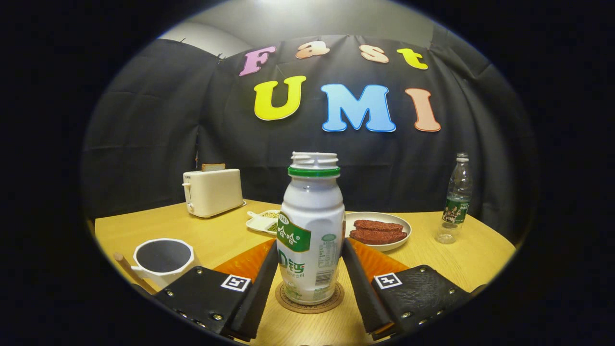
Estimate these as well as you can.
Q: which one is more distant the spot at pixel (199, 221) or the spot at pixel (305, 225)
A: the spot at pixel (199, 221)
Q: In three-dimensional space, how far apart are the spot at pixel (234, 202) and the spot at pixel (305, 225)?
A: 0.59 meters
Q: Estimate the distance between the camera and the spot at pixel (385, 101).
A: 0.66 meters
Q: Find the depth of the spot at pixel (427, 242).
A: 0.27 meters
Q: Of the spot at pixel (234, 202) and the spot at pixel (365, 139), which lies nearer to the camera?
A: the spot at pixel (234, 202)
